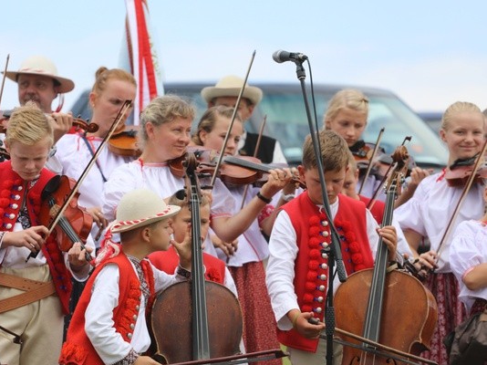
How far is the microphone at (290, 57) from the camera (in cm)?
898.8
